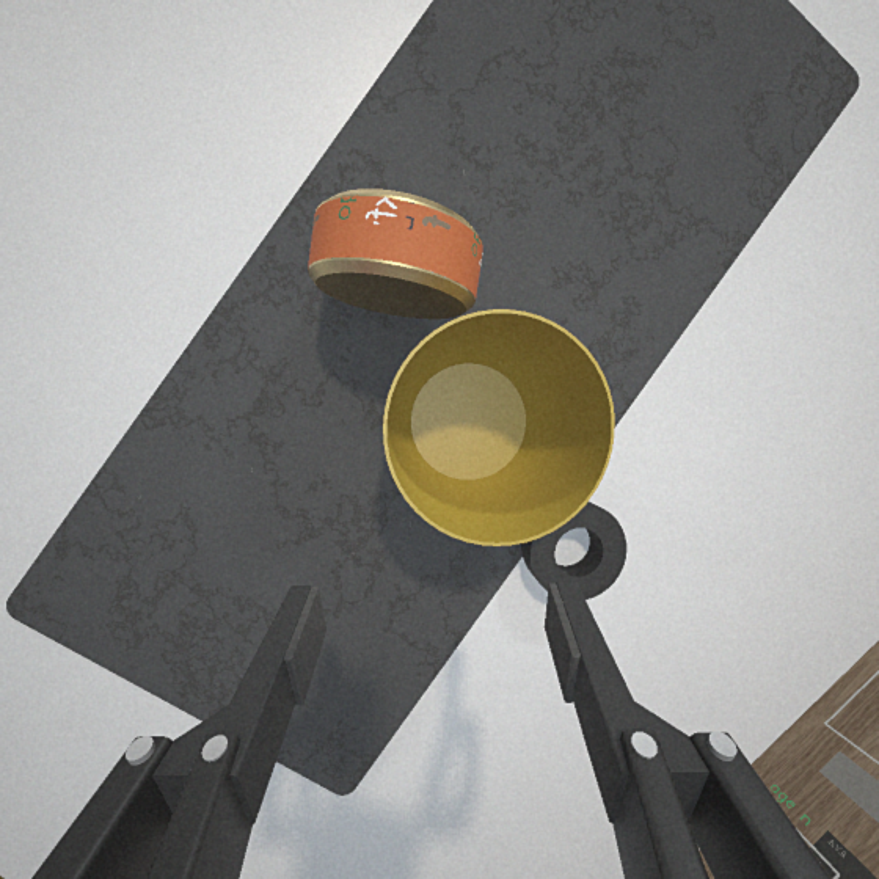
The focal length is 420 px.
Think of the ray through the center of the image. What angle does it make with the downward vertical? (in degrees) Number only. 8
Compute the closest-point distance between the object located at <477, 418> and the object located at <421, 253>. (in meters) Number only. 0.01
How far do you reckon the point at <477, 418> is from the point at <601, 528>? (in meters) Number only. 0.11
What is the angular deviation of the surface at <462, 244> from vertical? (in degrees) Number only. 47
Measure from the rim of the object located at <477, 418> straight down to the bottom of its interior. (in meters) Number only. 0.08
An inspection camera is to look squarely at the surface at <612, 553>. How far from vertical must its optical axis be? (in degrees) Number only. 0
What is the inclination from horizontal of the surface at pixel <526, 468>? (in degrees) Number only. 72
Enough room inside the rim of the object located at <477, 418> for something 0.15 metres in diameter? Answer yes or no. No.
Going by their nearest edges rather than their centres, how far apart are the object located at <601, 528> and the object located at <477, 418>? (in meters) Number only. 0.03
